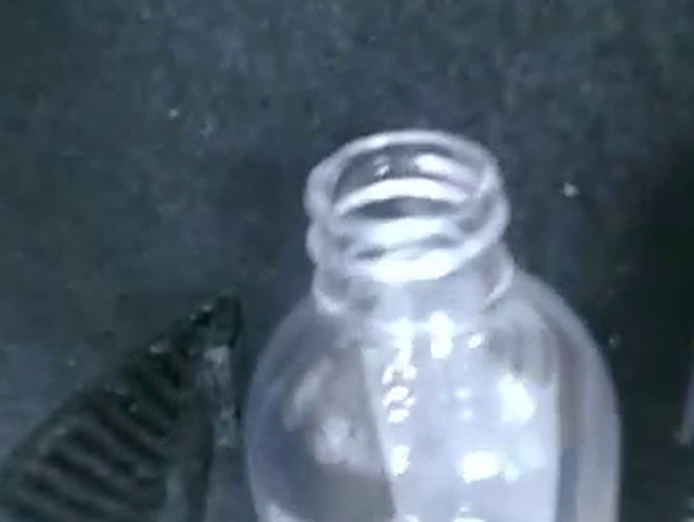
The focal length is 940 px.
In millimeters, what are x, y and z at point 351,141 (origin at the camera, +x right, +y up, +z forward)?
(1, 15, 114)

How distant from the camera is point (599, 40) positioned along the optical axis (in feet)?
0.35

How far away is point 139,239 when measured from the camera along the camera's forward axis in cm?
12.5

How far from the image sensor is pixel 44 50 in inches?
4.36

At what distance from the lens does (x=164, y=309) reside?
5.19 inches

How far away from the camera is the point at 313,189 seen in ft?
0.38

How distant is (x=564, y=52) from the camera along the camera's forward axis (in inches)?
4.19

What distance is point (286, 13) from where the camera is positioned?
0.11 m

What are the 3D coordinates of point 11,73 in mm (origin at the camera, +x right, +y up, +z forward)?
(-41, 23, 113)

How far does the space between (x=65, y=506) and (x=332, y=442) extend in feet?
0.10

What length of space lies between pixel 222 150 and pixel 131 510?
44 millimetres

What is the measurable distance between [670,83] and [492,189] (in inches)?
0.93

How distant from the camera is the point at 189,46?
0.11m

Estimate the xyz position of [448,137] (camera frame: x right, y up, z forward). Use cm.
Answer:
(1.2, 1.5, 11.2)

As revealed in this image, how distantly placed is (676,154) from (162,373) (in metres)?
0.07

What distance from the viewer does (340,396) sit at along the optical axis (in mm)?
112
